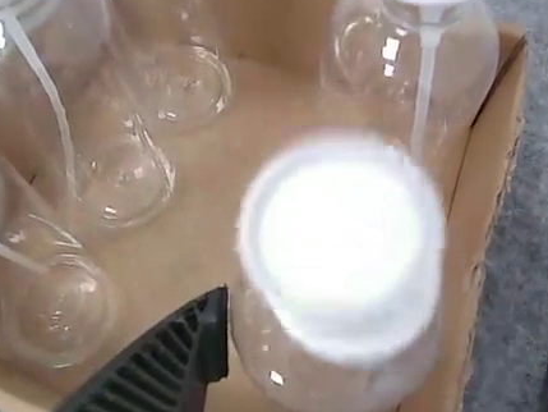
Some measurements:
the spot at (x=305, y=109) to the spot at (x=480, y=349) depth separation: 6.9 cm.
closer to camera (the spot at (x=494, y=338) vs the spot at (x=547, y=108)): The spot at (x=494, y=338).
distance from camera to the spot at (x=230, y=132): 27.9 cm.
camera-to-spot at (x=212, y=197) distance: 26.5 cm.
measured depth of the spot at (x=293, y=67): 28.8 cm.
dist the spot at (x=305, y=109) to the spot at (x=480, y=349): 13.8 cm.
